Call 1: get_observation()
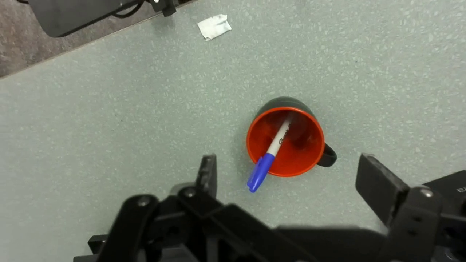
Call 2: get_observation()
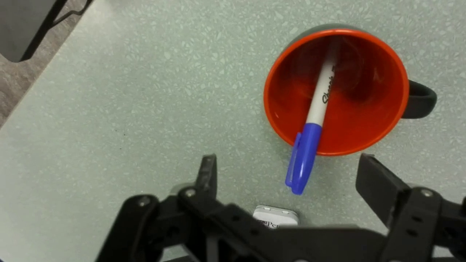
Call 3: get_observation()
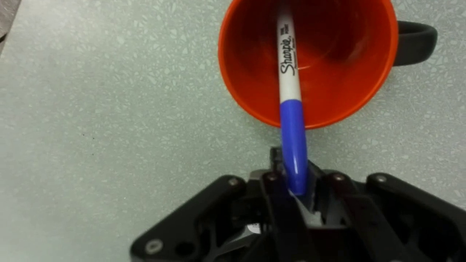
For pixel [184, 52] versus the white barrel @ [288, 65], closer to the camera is the white barrel @ [288, 65].
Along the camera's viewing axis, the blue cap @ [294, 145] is 5.9 inches out.
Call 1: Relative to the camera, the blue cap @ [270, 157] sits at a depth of 12.5 inches.
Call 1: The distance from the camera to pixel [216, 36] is 14.2 inches.
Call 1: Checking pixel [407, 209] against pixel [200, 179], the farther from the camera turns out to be pixel [200, 179].
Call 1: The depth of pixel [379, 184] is 5.3 inches.
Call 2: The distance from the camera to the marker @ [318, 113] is 7.4 inches.
